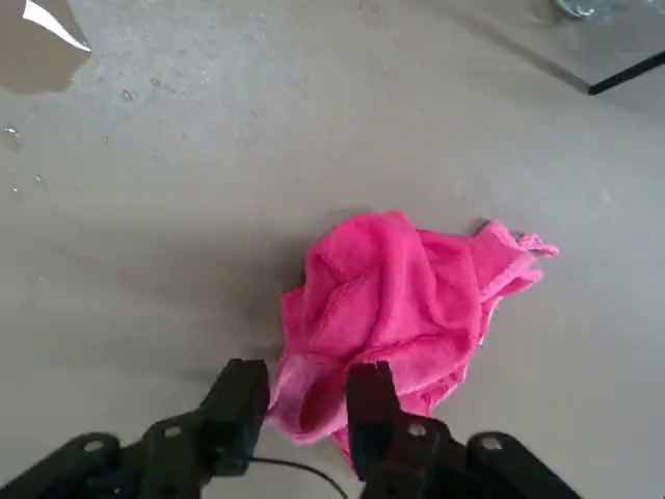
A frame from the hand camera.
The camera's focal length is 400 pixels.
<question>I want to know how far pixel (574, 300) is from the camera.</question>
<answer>Around 248 millimetres</answer>
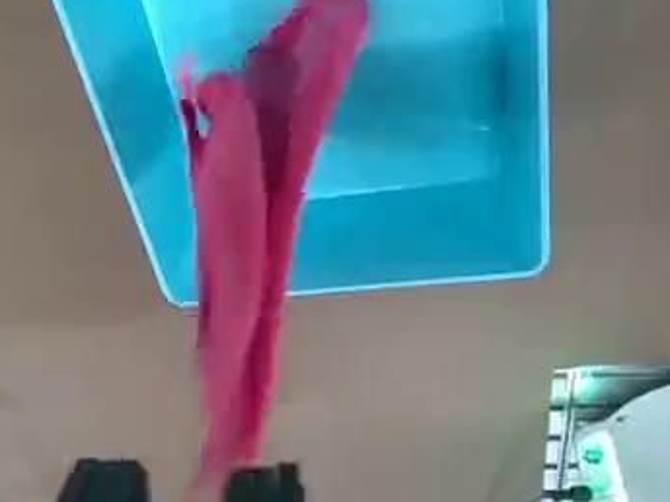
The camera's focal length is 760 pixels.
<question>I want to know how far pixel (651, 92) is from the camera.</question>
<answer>Around 503 millimetres</answer>
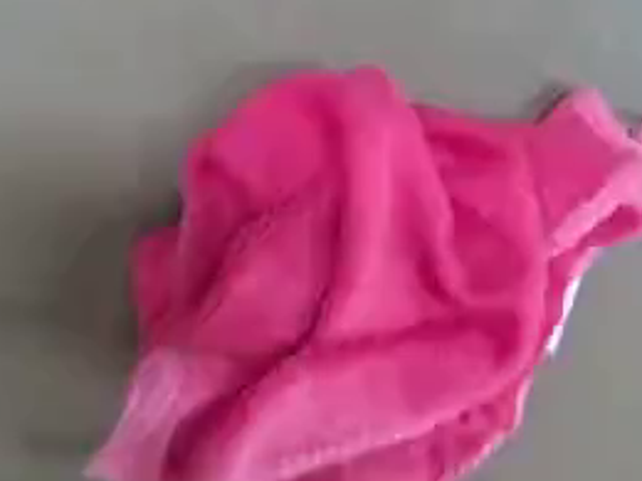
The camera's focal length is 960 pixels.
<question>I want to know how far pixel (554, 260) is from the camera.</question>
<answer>Around 245 millimetres</answer>
